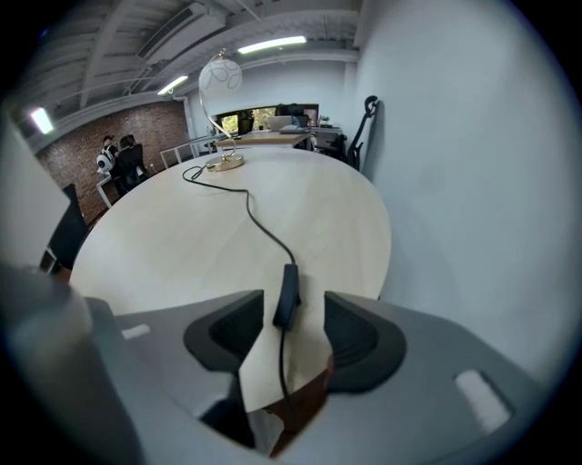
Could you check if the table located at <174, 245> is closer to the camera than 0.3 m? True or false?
true
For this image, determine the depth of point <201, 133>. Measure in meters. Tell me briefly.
Point <201, 133> appears at a camera distance of 3.714 m.
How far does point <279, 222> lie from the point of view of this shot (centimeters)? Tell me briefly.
Seen from the camera, point <279, 222> lies at a depth of 21.4 cm.
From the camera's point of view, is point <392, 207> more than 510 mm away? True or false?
true
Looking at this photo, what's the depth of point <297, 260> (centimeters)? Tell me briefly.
The camera is separated from point <297, 260> by 16.1 cm.
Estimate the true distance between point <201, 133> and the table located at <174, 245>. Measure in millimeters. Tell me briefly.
Measured point to point, point <201, 133> and the table located at <174, 245> are 5718 mm apart.
